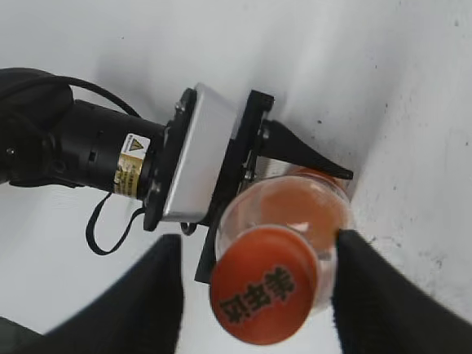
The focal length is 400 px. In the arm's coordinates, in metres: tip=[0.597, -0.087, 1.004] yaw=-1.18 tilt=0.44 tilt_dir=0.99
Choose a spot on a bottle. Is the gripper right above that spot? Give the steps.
Bottle: pixel (275, 253)
Going straight down, the gripper lands at: (258, 265)
Gap right in the image ≈ 0.006 m
Gap up in the image ≈ 0.005 m
Image right, in the arm's axes = (cos(yaw), sin(yaw)) = (cos(-1.18), sin(-1.18)) = (0.381, -0.925)
Image up, in the arm's axes = (-sin(yaw), cos(yaw)) = (0.925, 0.381)
Move = gap right · image right + gap up · image up = 0.006 · (0.381, -0.925) + 0.005 · (0.925, 0.381) = (0.007, -0.004) m
New position = tip + move = (0.597, -0.087) + (0.007, -0.004) = (0.604, -0.091) m
Distance to move = √(0.007² + (-0.004)²) = 0.008 m
Lined up (within 0.02 m)? 0.008 < 0.02, so yes
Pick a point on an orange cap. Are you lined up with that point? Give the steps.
Orange cap: pixel (263, 283)
Going straight down, the gripper lands at: (258, 265)
Gap right in the image ≈ 0.004 m
Gap up in the image ≈ -0.003 m
Image right, in the arm's axes = (cos(yaw), sin(yaw)) = (cos(-1.18), sin(-1.18)) = (0.381, -0.925)
Image up, in the arm's axes = (-sin(yaw), cos(yaw)) = (0.925, 0.381)
Move = gap right · image right + gap up · image up = 0.004 · (0.381, -0.925) + (-0.003) · (0.925, 0.381) = (-0.001, -0.005) m
New position = tip + move = (0.597, -0.087) + (-0.001, -0.005) = (0.596, -0.092) m
Distance to move = √((-0.001)² + (-0.005)²) = 0.005 m
Lined up (within 0.02 m)? 0.005 < 0.02, so yes
